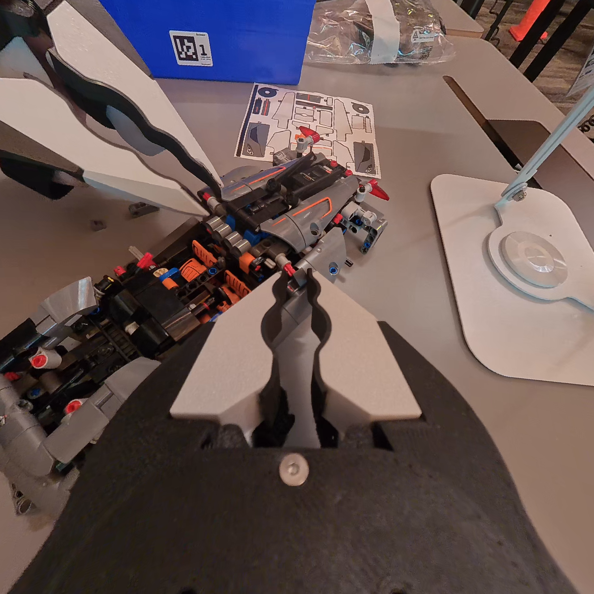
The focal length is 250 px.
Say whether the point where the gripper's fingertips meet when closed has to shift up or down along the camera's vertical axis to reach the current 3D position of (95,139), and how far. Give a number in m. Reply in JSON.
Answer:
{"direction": "up", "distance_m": 0.064}

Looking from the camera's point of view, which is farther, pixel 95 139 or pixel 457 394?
pixel 95 139

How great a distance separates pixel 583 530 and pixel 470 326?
0.14 metres

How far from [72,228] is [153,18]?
9.47 inches

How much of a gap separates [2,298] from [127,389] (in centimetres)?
14.3

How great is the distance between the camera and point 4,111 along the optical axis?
0.11 m

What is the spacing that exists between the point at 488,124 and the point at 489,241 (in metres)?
0.25

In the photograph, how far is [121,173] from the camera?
0.13 m

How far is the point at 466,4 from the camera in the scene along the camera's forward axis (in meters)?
0.65

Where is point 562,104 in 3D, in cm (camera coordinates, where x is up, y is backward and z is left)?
(156.6, -202.6, -216.2)

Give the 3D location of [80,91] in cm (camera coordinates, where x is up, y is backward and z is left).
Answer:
(11.0, -13.3, 11.6)

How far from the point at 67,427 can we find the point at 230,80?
15.64 inches

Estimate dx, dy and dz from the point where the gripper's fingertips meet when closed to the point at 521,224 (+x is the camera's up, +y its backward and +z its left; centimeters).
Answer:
(6.2, -11.1, -23.7)

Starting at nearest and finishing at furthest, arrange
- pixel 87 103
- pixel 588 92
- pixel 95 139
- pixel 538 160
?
pixel 95 139 → pixel 87 103 → pixel 588 92 → pixel 538 160

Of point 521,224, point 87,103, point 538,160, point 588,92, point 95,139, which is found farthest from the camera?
point 521,224

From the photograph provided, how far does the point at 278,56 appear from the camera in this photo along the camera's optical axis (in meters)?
0.31

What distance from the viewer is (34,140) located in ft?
0.37

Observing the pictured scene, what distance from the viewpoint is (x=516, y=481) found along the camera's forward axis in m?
0.16

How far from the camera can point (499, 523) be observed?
0.151 ft

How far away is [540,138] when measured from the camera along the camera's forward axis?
35.9 centimetres

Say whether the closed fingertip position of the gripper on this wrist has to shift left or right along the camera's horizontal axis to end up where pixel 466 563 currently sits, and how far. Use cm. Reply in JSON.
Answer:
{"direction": "right", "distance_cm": 2.6}

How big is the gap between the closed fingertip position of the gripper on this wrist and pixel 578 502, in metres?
0.23

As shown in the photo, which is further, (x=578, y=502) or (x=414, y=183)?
(x=414, y=183)

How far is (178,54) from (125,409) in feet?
1.29

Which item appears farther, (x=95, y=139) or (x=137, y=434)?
(x=95, y=139)

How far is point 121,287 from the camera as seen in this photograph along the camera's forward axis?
0.15 metres

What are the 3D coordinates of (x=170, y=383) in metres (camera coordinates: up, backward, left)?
(-0.024, -0.071, 0.036)
